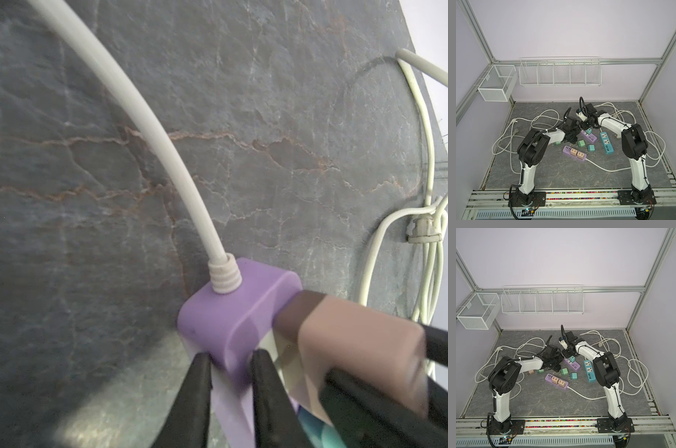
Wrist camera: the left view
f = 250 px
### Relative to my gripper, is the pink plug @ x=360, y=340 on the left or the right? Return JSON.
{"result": "right"}

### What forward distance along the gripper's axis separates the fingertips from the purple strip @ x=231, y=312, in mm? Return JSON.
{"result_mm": 9}

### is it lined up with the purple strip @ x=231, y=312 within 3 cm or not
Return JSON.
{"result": true}

